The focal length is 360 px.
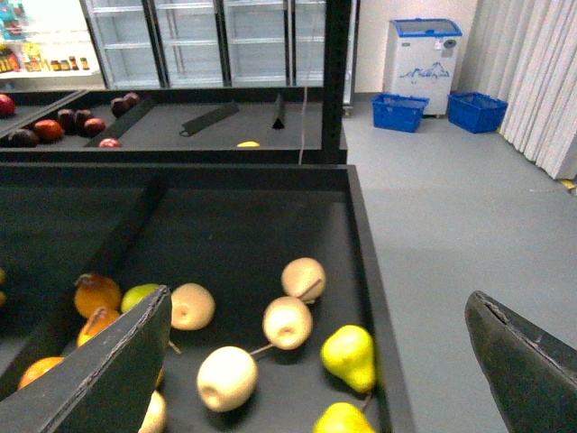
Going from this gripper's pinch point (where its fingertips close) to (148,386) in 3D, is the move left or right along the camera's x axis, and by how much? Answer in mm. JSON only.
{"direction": "left", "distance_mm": 42}

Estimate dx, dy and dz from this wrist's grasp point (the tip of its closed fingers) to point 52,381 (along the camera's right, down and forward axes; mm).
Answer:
(-51, 7, -35)

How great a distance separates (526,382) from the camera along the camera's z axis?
0.077m

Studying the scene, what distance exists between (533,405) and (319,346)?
50.7 cm

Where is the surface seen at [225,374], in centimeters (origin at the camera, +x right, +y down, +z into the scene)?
(-8.2, 19.9, 46.2)

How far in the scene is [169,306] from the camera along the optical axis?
3.86 inches

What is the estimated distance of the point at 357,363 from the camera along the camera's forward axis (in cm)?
48.2

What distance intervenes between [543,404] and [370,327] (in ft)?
1.568

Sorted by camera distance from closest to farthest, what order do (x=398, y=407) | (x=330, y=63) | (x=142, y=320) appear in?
(x=142, y=320), (x=398, y=407), (x=330, y=63)

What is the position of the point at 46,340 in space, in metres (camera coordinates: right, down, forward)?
(-0.383, 0.189, 0.561)

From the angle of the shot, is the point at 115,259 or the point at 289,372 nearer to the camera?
the point at 289,372

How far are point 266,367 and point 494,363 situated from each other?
19.21 inches

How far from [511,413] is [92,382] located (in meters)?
0.091

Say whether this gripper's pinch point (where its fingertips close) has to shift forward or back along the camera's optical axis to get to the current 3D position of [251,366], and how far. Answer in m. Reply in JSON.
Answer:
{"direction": "forward", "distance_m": 0.385}

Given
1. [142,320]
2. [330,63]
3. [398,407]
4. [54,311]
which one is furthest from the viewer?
[330,63]

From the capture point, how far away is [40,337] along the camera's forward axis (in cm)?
55.2

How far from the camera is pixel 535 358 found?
0.245ft

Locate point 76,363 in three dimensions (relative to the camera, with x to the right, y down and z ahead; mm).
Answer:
(-41, 28, 69)

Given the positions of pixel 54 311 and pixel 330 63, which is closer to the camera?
pixel 54 311

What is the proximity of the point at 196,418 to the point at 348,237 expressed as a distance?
476 millimetres

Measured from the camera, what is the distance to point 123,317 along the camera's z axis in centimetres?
8.2

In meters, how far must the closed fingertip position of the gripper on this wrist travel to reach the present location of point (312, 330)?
0.510

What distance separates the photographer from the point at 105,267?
731 mm

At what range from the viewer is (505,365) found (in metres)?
0.084

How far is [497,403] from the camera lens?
0.286ft

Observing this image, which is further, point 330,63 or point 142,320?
point 330,63
